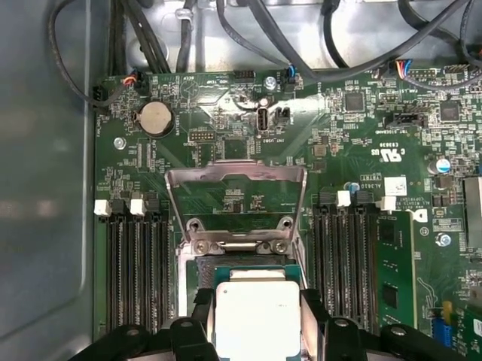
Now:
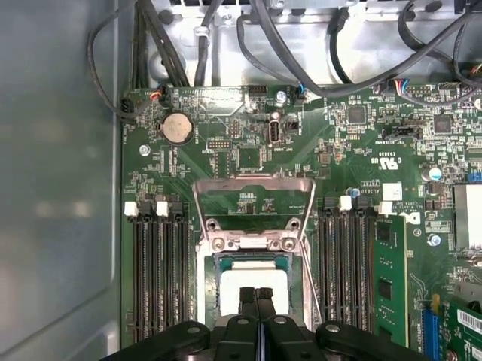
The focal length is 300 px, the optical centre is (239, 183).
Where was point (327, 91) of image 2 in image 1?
[322, 75]
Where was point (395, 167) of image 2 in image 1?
[398, 159]
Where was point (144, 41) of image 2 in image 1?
[121, 26]
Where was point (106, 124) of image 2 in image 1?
[76, 114]
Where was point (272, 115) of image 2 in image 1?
[260, 102]
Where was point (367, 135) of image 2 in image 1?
[366, 124]
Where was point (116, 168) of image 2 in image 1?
[88, 162]
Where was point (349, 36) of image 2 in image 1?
[345, 18]
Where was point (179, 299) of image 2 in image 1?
[158, 309]
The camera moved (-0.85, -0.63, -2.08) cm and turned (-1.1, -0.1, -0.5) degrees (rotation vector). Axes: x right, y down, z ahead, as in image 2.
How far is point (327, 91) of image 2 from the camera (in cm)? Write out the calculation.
In image 1: (322, 75)
Lens distortion: small
Corrected for the turn = (322, 75) rotated by (1.1, 0.1, 0.5) degrees = (324, 69)
Parallax in y = 69 - 91 = -22 px
Pixels from centre = 69 - 183 = -114 px
Depth = (focal length · move down - pixels from centre · move ahead) / parallax = (300 · (-0.63) - (-114) · (-2.08)) / (-22) = (-189 - 237.12) / (-22) = -426.12 / (-22) = 19.4 cm
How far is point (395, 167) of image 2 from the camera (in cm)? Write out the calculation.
In image 1: (398, 159)
Lens distortion: small
Corrected for the turn = (398, 159) rotated by (1.1, 0.1, 0.5) degrees = (399, 155)
Parallax in y = 155 - 167 = -12 px
Pixels from centre = 155 - 183 = -28 px
Depth = (focal length · move down - pixels from centre · move ahead) / parallax = (300 · (-0.63) - (-28) · (-2.08)) / (-12) = (-189 - 58.24) / (-12) = -247.24 / (-12) = 20.6 cm
